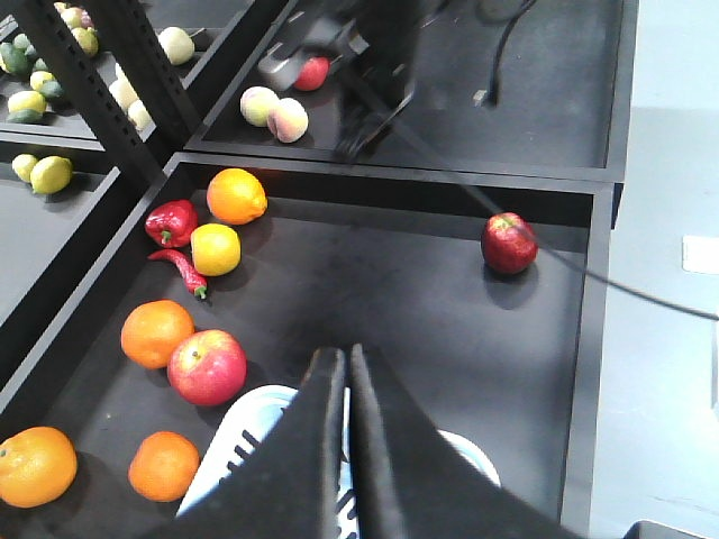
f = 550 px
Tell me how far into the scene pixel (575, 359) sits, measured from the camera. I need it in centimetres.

Roughly 61.3 centimetres.

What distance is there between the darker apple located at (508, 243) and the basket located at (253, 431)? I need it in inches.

Estimated: 15.3 inches.

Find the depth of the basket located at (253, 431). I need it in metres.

Roughly 0.595 metres.

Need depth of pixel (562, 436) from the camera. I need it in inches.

Somewhere near 24.5 inches.

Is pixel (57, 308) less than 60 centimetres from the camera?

Nope.

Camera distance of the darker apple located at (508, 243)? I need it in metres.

Roughly 0.713 metres.

